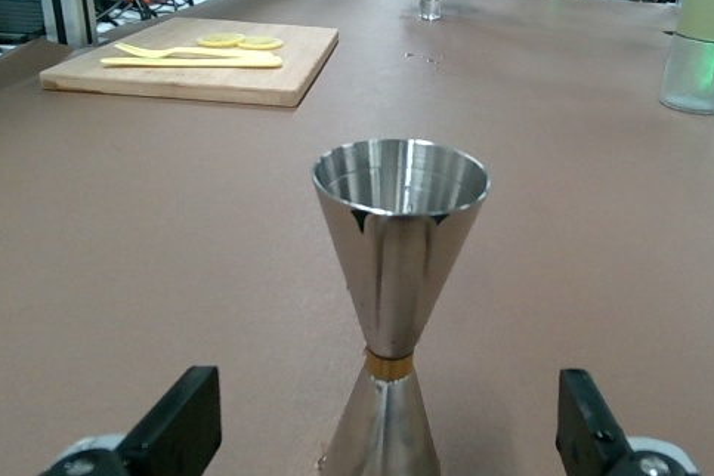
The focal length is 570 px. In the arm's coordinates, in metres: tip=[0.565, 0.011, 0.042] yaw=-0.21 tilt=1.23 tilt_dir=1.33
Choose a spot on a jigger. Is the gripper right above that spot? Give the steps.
Jigger: pixel (396, 306)
Where the gripper would land: (392, 379)
Offset right in the picture ≈ 0.001 m
Offset up in the picture ≈ 0.000 m
Picture right, in the arm's axes = (cos(yaw), sin(yaw)) = (cos(-0.21), sin(-0.21)) = (0.978, -0.208)
Picture up, in the arm's axes = (-sin(yaw), cos(yaw)) = (0.208, 0.978)
Move = offset right × picture right + offset up × picture up = 0.001 × (0.978, -0.208) + 0.000 × (0.208, 0.978) = (0.001, 0.000) m
Target = tip + move = (0.565, 0.011) + (0.001, 0.000) = (0.566, 0.011) m
Length of the move = √(0.001² + 0.000²) = 0.001 m
Lined up (within 0.02 m)? 0.001 < 0.02, so yes
